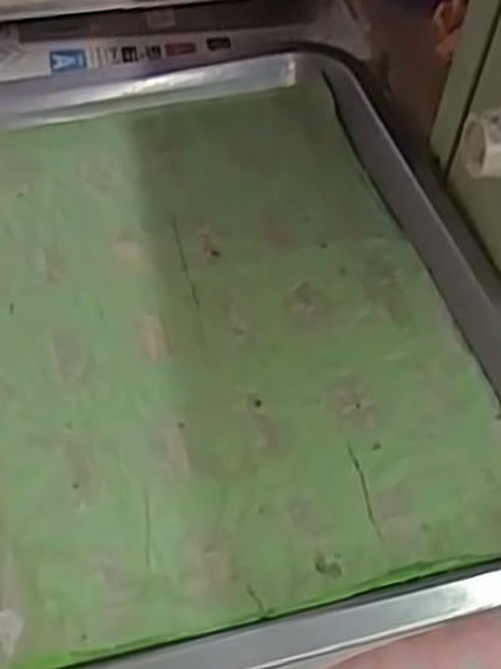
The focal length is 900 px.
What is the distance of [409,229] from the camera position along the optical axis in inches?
16.85

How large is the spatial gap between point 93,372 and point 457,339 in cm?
15.6

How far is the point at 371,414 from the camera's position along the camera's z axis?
0.363m

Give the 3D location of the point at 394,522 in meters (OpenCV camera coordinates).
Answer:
(0.052, 0.069, 0.329)

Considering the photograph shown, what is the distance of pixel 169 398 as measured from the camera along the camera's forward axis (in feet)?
1.197

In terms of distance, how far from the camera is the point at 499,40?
390 mm

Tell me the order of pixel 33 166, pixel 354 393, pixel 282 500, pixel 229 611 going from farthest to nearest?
pixel 33 166
pixel 354 393
pixel 282 500
pixel 229 611

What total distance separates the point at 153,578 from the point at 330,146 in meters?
0.265

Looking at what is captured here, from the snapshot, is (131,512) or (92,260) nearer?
(131,512)

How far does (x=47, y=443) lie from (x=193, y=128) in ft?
0.718

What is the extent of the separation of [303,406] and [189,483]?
58mm

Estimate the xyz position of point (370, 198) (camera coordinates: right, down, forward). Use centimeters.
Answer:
(5.8, -6.5, 44.3)

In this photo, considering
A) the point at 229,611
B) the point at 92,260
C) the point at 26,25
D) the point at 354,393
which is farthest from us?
the point at 26,25

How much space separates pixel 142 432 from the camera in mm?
353

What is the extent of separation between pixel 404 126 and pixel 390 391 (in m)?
0.171

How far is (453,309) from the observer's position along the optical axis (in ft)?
1.311

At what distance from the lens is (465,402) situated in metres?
0.371

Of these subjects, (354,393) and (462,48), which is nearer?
(354,393)

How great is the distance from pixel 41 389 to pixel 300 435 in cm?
10.6

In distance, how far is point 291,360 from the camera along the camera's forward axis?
381mm

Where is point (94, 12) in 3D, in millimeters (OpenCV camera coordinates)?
(-91, -187, 534)

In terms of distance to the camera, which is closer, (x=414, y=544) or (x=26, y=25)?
(x=414, y=544)

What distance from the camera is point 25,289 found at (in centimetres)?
39.8
